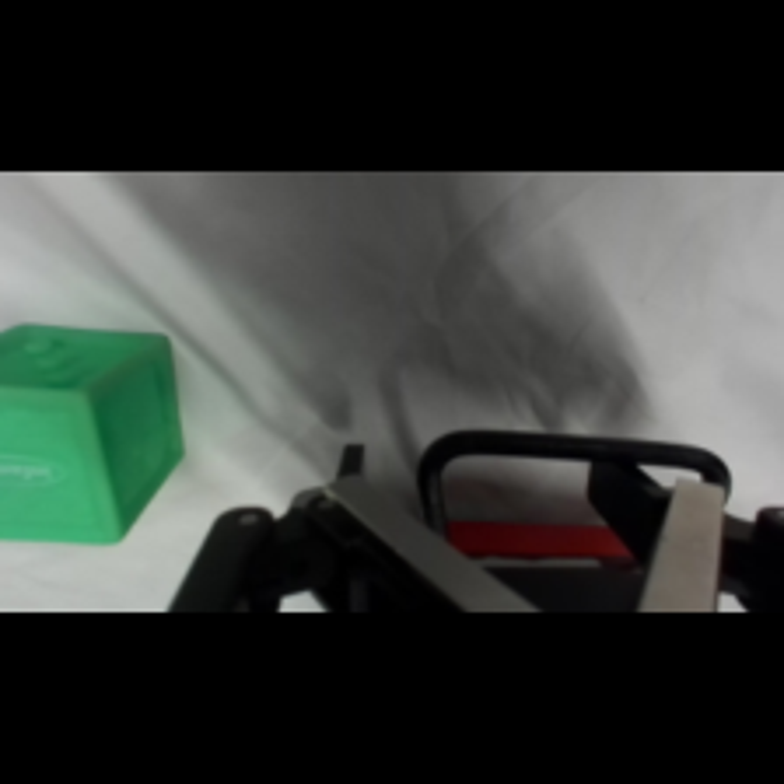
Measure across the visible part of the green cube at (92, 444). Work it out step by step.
True span: about 7.2 cm
Edge pixels: (92, 330), (92, 544)
Span in the image = 544 - 330 = 214 px
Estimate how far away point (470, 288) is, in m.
0.151
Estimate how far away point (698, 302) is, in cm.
15.3
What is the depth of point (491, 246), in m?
0.145
